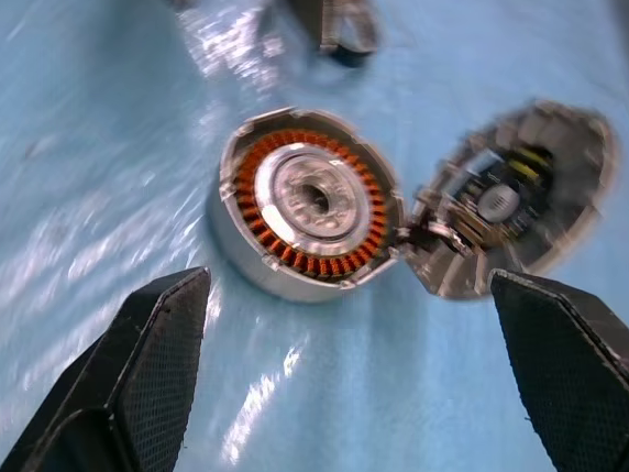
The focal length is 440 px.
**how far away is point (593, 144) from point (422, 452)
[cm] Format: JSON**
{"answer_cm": 15.1}

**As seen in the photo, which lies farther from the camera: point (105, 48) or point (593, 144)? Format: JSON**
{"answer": "point (105, 48)"}

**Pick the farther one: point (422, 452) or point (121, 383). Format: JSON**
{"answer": "point (422, 452)"}

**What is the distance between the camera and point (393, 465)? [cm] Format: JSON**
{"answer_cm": 19.5}

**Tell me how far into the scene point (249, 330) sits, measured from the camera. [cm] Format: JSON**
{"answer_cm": 19.1}

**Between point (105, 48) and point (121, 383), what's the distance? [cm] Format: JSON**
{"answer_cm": 21.2}

